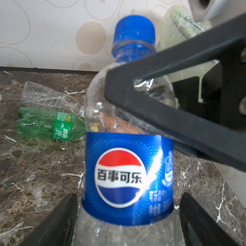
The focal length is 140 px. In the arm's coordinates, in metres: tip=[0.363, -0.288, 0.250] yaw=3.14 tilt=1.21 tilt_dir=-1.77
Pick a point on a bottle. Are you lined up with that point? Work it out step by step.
Bottle: pixel (125, 176)
Spot straight below the gripper: (127, 202)
Gap right in the image: about -0.017 m
Gap up in the image: about 0.004 m
Image right, in the arm's axes = (cos(yaw), sin(yaw)) = (cos(3.14), sin(3.14)) = (-1.000, 0.002)
Image up, in the arm's axes = (-sin(yaw), cos(yaw)) = (-0.002, -1.000)
Move = gap right * image right + gap up * image up = -0.017 * (-1.000, 0.002) + 0.004 * (-0.002, -1.000) = (0.017, -0.004) m
Target = tip + move = (0.363, -0.288) + (0.017, -0.004) = (0.380, -0.292) m
Distance to move = sqrt(0.017^2 + (-0.004)^2) = 0.017 m
Lined up (within 0.02 m)? 0.017 < 0.02, so yes
